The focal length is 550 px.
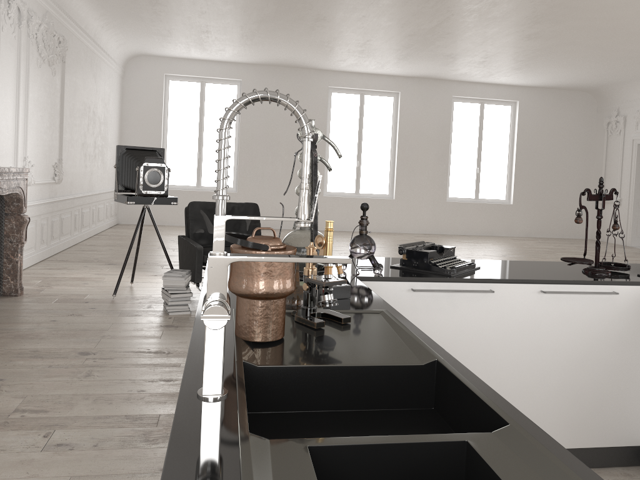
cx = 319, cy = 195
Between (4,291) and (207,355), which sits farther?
(4,291)

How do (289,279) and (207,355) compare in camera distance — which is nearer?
(207,355)

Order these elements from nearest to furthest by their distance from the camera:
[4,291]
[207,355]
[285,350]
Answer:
1. [207,355]
2. [285,350]
3. [4,291]

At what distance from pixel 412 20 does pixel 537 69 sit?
14.8 feet

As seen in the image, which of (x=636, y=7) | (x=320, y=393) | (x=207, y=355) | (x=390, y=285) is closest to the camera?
(x=207, y=355)

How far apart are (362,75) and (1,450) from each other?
11.8m

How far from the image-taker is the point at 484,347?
2.47 m

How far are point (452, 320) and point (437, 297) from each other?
0.13 meters

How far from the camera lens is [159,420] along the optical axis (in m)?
2.86

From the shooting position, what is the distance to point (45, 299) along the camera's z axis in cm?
529

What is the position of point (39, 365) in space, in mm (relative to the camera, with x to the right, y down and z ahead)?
(-1798, 1091, 3544)

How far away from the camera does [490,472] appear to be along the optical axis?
2.75 feet

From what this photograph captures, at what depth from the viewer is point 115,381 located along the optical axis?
3350mm

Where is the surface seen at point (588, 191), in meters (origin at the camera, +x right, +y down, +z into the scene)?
(1.31, -0.02, 2.69)

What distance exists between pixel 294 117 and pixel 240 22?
400 centimetres

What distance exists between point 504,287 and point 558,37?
8074mm

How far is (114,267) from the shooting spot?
708 centimetres

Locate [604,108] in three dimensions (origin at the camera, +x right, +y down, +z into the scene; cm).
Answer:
(727, -223, 1413)

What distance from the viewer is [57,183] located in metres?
7.86

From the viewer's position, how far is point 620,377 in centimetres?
259

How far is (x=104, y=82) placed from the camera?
10.6 meters

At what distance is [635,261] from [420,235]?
15.0 ft

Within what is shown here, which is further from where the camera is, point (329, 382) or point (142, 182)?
point (142, 182)
